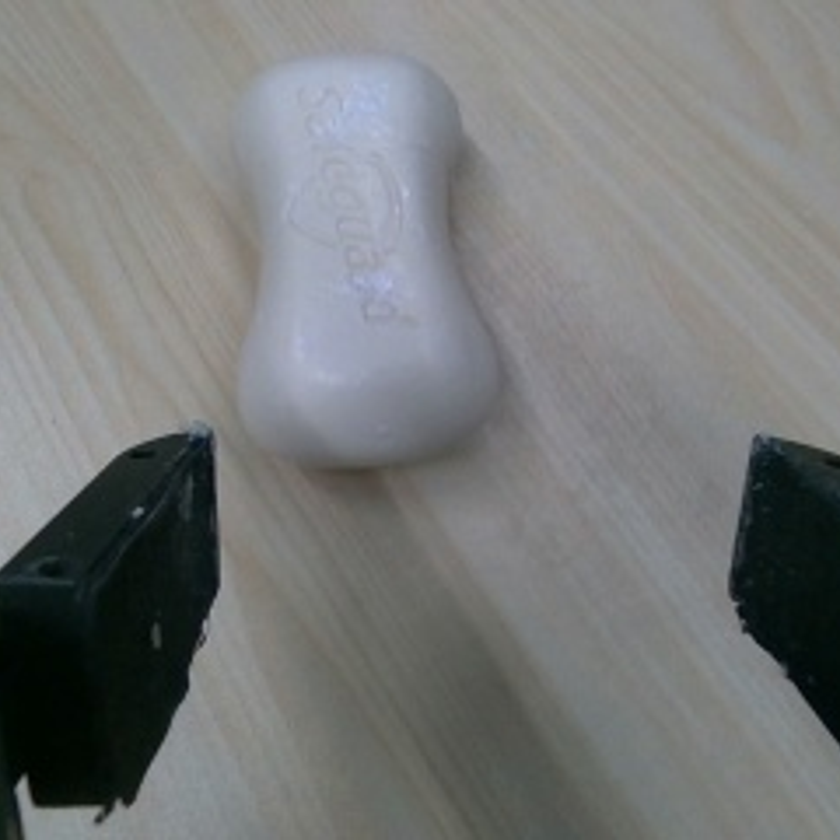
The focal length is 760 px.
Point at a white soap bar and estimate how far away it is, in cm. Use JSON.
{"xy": [369, 379], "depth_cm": 14.1}
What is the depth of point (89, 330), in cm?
17.4
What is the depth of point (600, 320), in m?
0.18
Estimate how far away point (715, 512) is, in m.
0.17
